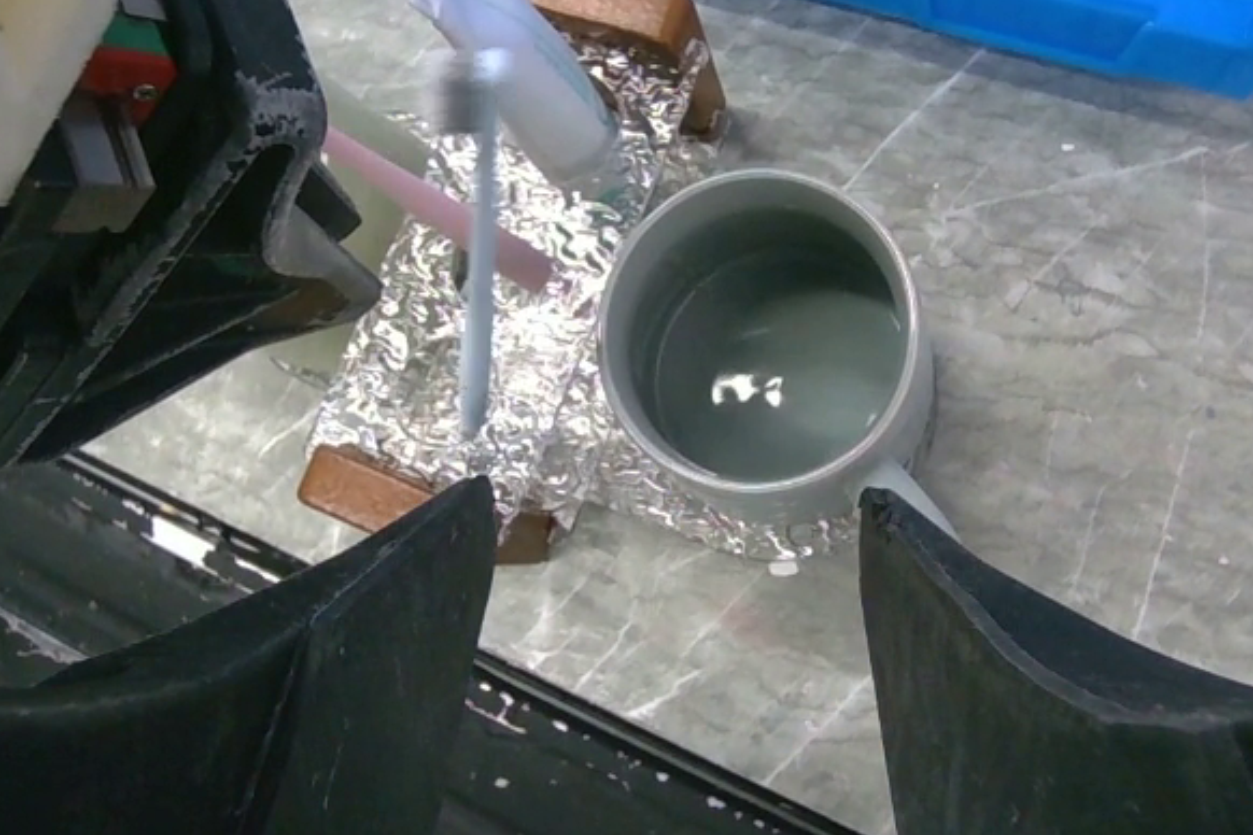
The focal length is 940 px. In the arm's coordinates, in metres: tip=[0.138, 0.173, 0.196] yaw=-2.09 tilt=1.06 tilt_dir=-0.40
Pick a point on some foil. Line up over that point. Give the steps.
Foil: at (412, 440)
Where the gripper would land: (806, 534)
Gap right in the image ≈ -0.115 m
Gap up in the image ≈ 0.028 m
Image right, in the arm's axes = (cos(yaw), sin(yaw)) = (cos(-2.09), sin(-2.09)) = (-0.496, -0.868)
Image up, in the arm's axes = (-sin(yaw), cos(yaw)) = (0.868, -0.496)
Move = gap right × image right + gap up × image up = -0.115 × (-0.496, -0.868) + 0.028 × (0.868, -0.496) = (0.081, 0.086) m
Goal = tip + move = (0.138, 0.173) + (0.081, 0.086) = (0.219, 0.259) m
Distance to move = √(0.081² + 0.086²) = 0.118 m
Lined up already (within 0.02 m)? 0.118 ≥ 0.02, so no
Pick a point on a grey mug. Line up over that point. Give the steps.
Grey mug: at (767, 364)
Where the gripper would land: (806, 534)
Gap right in the image ≈ -0.013 m
Gap up in the image ≈ 0.061 m
Image right, in the arm's axes = (cos(yaw), sin(yaw)) = (cos(-2.09), sin(-2.09)) = (-0.496, -0.868)
Image up, in the arm's axes = (-sin(yaw), cos(yaw)) = (0.868, -0.496)
Move = gap right × image right + gap up × image up = -0.013 × (-0.496, -0.868) + 0.061 × (0.868, -0.496) = (0.059, -0.019) m
Goal = tip + move = (0.138, 0.173) + (0.059, -0.019) = (0.197, 0.154) m
Distance to move = √(0.059² + (-0.019)²) = 0.062 m
Lined up already (within 0.02 m)? 0.062 ≥ 0.02, so no
